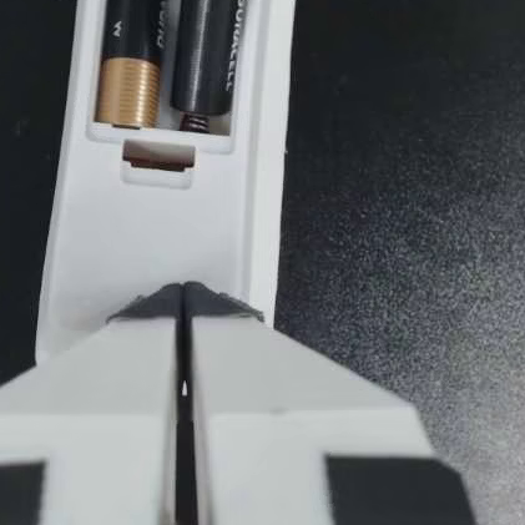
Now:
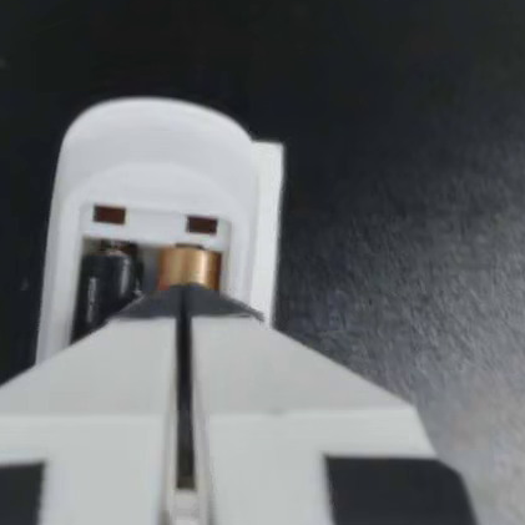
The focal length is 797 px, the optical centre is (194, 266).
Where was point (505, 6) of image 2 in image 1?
out of view
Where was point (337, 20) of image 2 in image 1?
out of view
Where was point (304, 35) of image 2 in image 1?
out of view
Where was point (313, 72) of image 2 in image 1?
out of view
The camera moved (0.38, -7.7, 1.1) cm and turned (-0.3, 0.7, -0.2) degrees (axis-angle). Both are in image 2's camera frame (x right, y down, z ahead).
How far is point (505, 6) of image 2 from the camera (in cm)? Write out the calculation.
In image 1: out of view, so can't triangulate
Depth ≈ 20.7 cm
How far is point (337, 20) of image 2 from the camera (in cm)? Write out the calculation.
In image 1: out of view, so can't triangulate
Depth ≈ 20.5 cm
